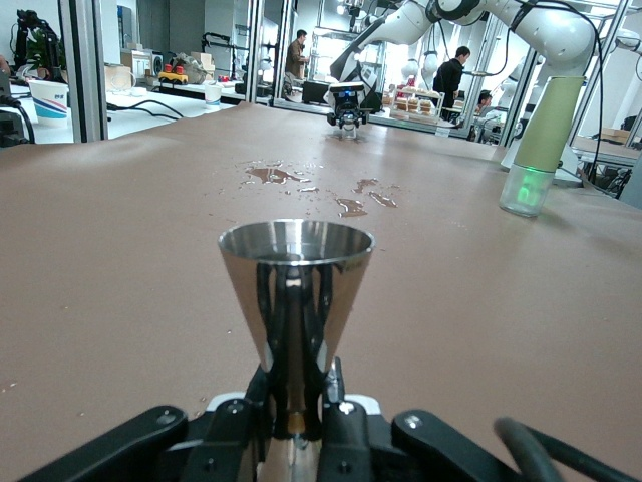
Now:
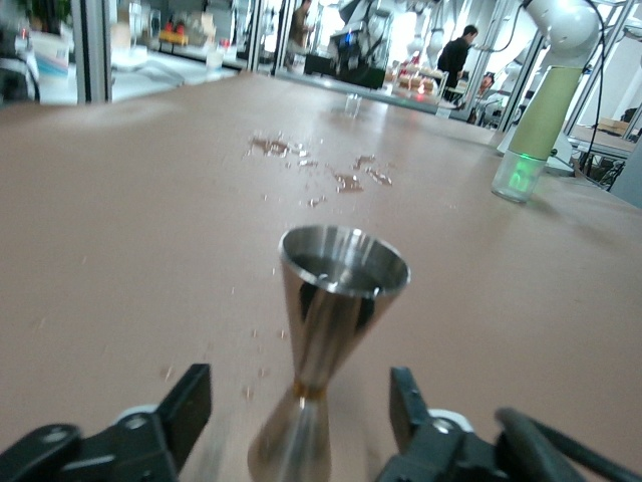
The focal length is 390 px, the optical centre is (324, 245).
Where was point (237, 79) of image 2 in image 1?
[235, 111]
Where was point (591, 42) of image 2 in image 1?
[587, 53]
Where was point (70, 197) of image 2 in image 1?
[57, 239]
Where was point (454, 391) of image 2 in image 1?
[483, 437]
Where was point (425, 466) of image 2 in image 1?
on the gripper
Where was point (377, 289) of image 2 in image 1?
moved
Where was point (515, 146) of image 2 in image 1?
[520, 159]
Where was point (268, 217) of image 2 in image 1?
hidden
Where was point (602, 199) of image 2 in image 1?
[615, 208]
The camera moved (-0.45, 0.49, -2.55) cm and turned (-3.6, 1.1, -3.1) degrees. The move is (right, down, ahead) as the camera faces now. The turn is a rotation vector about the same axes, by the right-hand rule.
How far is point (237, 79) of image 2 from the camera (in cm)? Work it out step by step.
Same point in image 1: (235, 111)
Lens distortion: small
Corrected for the turn = (235, 111) rotated by (3.6, -1.1, 3.1) degrees = (233, 77)
Disparity in x = 233 - 237 = -4 px, too small to triangulate
Depth ≈ 143.7 cm
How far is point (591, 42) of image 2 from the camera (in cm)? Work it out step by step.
Same point in image 1: (587, 53)
Lens distortion: small
Corrected for the turn = (587, 53) rotated by (3.6, -1.1, 3.1) degrees = (595, 39)
Disparity in x = 595 - 591 = 4 px, too small to triangulate
Depth ≈ 91.5 cm
